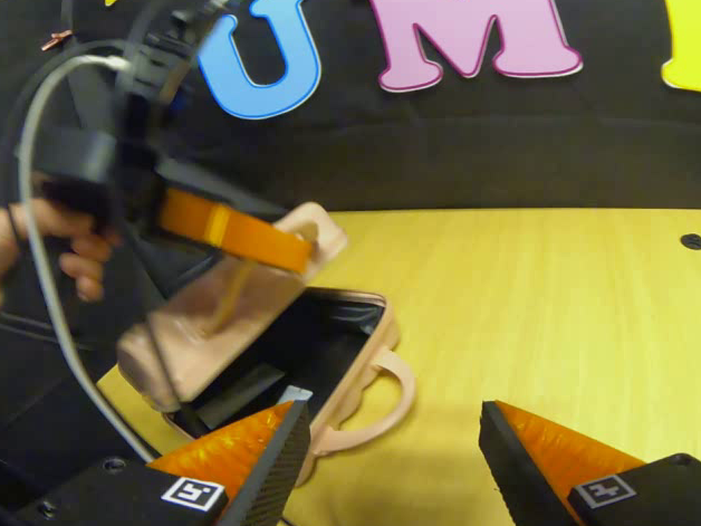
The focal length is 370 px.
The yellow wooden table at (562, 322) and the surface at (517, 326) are 0.064 metres apart.
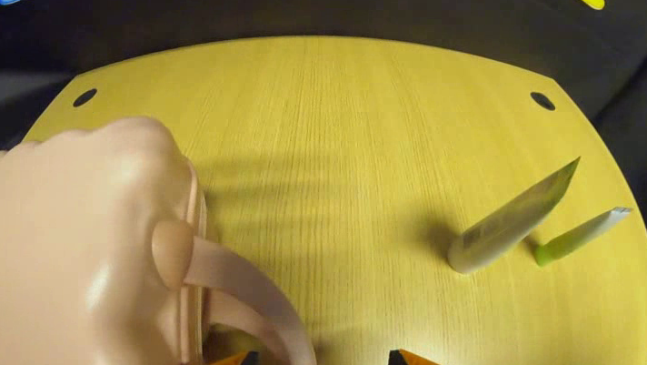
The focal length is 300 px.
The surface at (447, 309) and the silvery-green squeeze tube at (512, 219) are 0.100 metres apart.
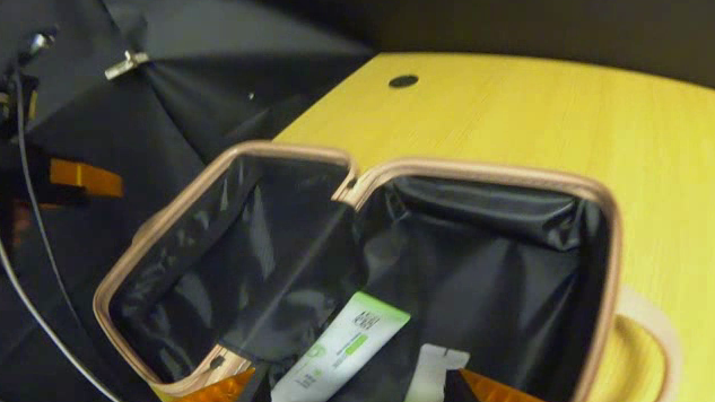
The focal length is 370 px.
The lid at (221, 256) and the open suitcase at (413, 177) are 0.255 metres apart.
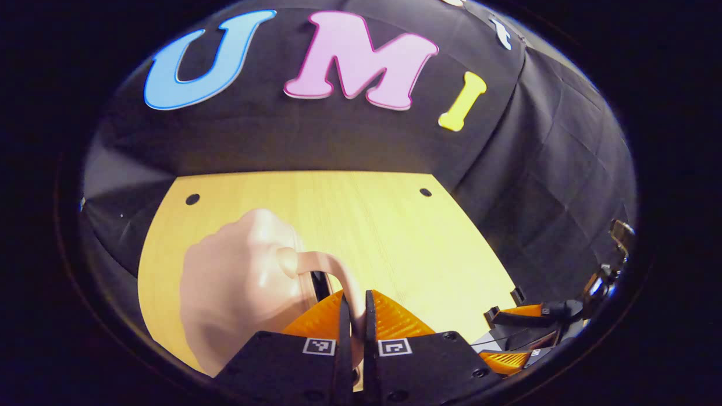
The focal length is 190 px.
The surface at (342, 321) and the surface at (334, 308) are 0.018 metres apart.
